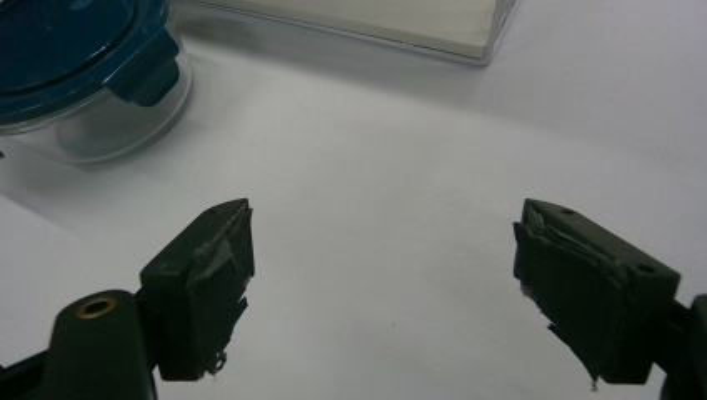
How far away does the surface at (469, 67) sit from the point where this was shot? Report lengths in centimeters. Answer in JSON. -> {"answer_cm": 25.2}
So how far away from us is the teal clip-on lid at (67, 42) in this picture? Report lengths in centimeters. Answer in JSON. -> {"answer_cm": 21.2}
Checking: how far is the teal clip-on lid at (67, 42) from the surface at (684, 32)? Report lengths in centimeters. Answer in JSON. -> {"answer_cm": 39.1}
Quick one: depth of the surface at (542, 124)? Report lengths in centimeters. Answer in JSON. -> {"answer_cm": 22.0}
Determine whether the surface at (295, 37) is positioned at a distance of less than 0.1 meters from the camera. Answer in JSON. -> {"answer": false}
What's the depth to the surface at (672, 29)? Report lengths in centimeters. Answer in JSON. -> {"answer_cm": 24.5}
